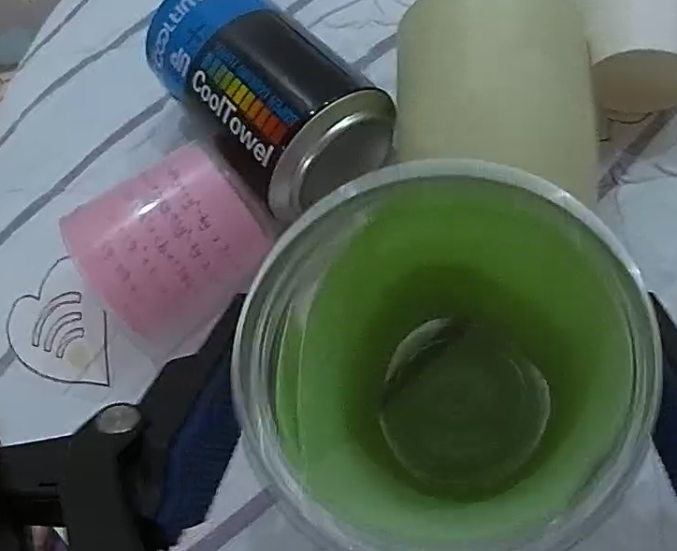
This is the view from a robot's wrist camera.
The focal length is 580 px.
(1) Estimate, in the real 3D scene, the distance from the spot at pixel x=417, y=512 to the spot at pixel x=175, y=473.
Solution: 3.5cm
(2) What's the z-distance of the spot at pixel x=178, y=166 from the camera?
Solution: 20.4cm
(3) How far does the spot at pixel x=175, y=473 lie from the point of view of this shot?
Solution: 7.9cm
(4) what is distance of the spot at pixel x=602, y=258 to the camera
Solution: 8.5cm
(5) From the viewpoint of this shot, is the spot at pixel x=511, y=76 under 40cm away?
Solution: yes
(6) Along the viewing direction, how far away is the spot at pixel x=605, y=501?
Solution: 7.6cm
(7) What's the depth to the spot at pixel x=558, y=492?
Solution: 8.0cm
